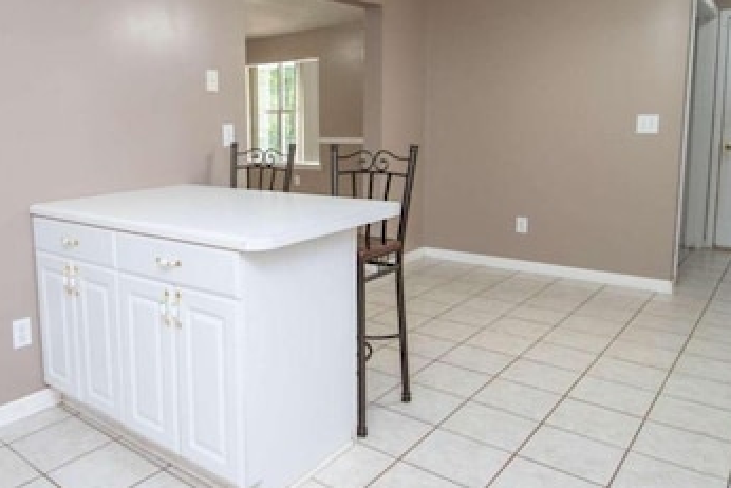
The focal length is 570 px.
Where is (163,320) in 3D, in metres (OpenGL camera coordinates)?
(-0.67, -0.25, -1.84)

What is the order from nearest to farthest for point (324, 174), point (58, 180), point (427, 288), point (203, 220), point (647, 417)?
point (203, 220)
point (58, 180)
point (647, 417)
point (427, 288)
point (324, 174)

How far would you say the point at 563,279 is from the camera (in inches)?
186

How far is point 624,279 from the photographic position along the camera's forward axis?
459cm

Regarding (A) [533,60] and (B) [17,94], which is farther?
(A) [533,60]

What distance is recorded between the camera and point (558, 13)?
4.42m

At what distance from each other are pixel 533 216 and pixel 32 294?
370 cm

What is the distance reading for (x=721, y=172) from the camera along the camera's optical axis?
572 cm

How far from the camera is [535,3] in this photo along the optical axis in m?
4.48

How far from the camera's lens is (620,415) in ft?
8.96

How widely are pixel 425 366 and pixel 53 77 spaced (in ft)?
7.31

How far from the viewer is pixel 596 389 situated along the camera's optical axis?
295cm

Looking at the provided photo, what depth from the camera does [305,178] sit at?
742 cm

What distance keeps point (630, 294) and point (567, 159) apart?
1026mm

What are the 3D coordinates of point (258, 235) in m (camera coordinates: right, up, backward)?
(-0.31, 0.03, -1.60)

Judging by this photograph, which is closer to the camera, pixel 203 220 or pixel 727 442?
pixel 203 220

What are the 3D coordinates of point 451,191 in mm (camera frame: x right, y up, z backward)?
(668, 471, -5066)

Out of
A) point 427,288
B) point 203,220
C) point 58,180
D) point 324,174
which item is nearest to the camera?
point 203,220

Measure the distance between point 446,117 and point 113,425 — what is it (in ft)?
12.0

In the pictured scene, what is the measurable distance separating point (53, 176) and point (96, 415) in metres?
1.01

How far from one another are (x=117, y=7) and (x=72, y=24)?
0.25 metres

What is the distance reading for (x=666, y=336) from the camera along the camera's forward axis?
3662mm
